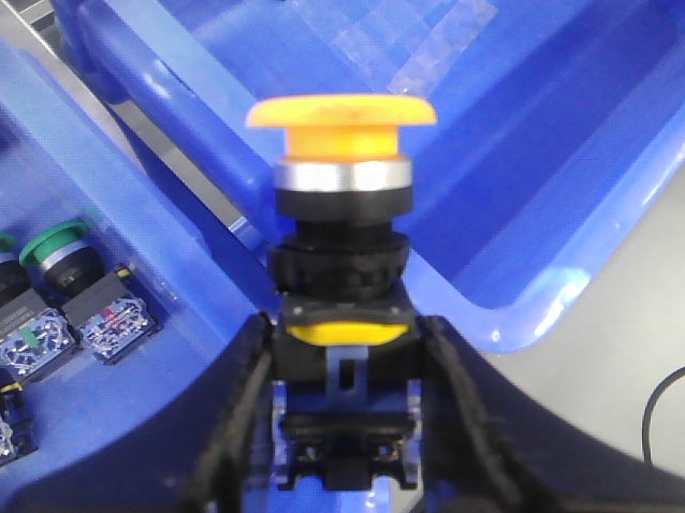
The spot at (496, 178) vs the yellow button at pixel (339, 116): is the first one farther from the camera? Yes.
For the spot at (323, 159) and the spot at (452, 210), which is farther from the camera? The spot at (452, 210).
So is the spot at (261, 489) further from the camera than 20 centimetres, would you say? No.
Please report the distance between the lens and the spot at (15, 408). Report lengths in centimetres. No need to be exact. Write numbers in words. Twenty-nine centimetres.
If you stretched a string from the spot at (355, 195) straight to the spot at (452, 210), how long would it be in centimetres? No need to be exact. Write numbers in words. Thirty centimetres.
